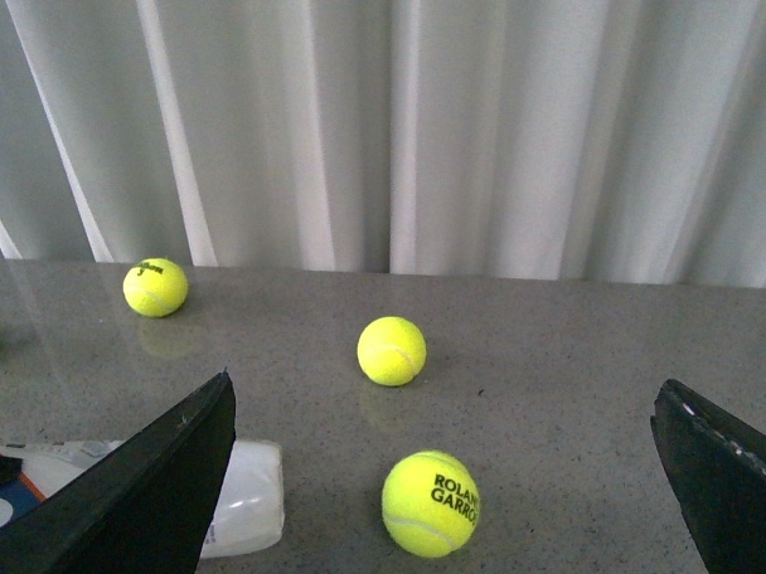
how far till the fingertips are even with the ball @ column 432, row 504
0.132 meters
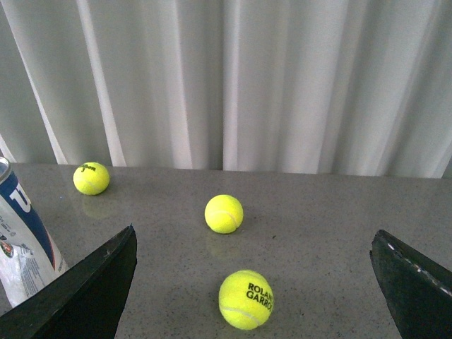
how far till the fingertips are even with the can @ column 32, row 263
0.124 meters
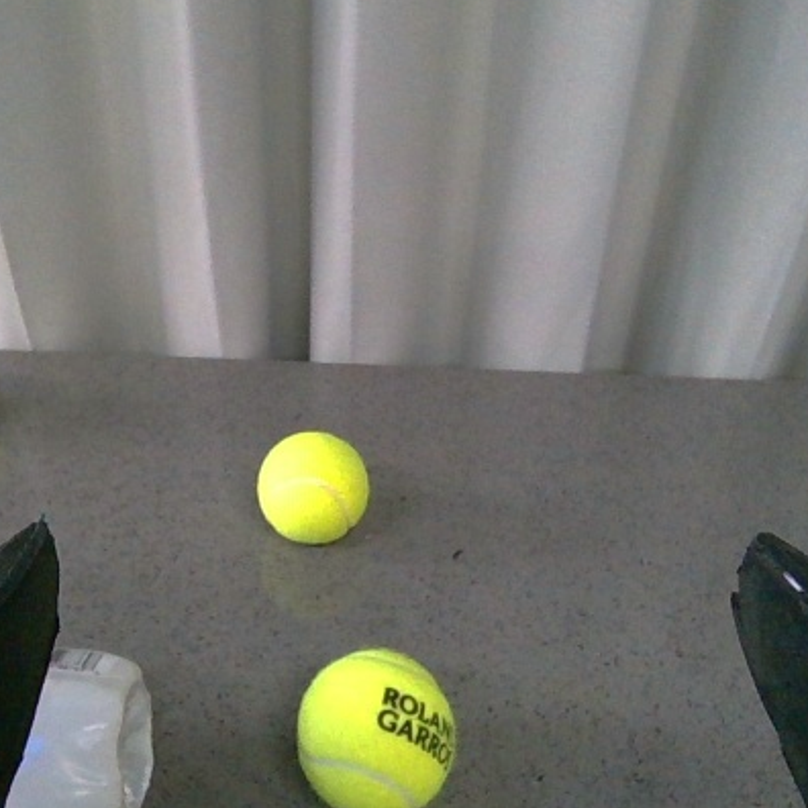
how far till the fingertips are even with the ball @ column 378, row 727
0.135 meters
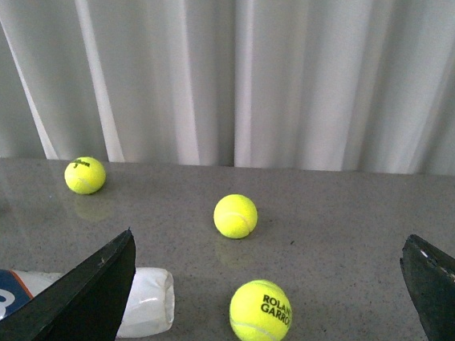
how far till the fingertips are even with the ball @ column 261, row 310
0.134 meters
